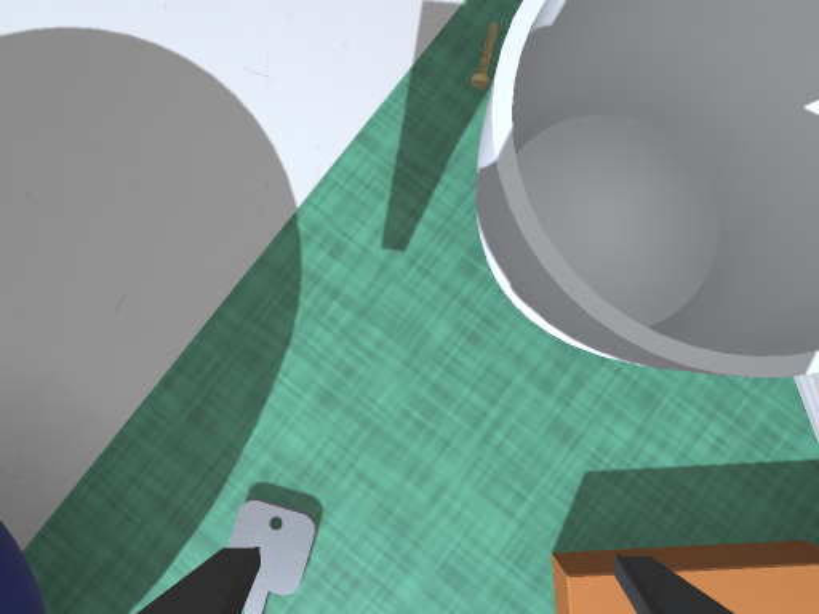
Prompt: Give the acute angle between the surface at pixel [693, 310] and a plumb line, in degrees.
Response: Around 12 deg

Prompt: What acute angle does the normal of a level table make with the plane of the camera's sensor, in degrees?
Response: Around 85 deg

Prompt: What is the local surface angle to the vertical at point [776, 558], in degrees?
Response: Around 2 deg

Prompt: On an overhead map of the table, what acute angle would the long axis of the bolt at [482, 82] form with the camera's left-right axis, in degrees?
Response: Around 76 deg

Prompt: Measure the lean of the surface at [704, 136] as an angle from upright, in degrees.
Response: Around 12 deg

